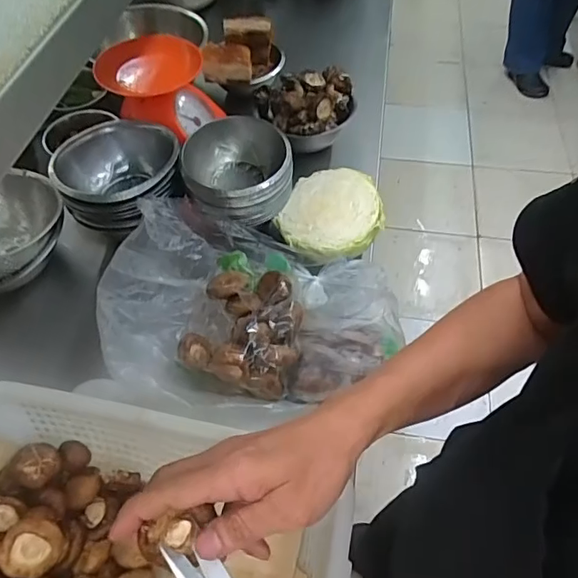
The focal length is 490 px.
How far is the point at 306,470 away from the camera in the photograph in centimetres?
29.1

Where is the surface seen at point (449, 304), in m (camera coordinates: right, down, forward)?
(0.539, 0.054, 1.645)

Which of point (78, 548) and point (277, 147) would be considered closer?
point (78, 548)

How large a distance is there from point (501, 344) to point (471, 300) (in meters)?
0.048

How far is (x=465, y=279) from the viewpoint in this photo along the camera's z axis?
5.516 ft

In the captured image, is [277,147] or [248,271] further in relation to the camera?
[277,147]

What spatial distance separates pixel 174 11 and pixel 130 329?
28.39 inches

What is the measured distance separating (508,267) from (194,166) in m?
1.333

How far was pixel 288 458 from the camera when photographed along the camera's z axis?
295 mm

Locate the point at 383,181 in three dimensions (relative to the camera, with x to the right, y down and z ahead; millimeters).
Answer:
(369, -418, 1907)

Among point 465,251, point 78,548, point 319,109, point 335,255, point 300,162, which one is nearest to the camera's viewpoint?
point 78,548

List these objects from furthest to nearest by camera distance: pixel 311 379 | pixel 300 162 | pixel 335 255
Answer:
1. pixel 300 162
2. pixel 335 255
3. pixel 311 379

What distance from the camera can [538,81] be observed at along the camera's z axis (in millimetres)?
2473

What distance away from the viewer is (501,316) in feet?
1.299

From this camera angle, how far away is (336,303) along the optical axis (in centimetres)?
61.4

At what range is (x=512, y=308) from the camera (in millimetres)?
399

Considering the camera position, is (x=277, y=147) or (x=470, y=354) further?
(x=277, y=147)

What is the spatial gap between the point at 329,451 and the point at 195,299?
37.1 centimetres

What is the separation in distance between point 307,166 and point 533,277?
0.614 m

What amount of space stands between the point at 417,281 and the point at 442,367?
1364mm

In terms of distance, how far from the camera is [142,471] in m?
0.522

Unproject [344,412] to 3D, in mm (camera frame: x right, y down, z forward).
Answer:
(37, 83, 328)

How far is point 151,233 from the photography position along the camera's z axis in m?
0.604
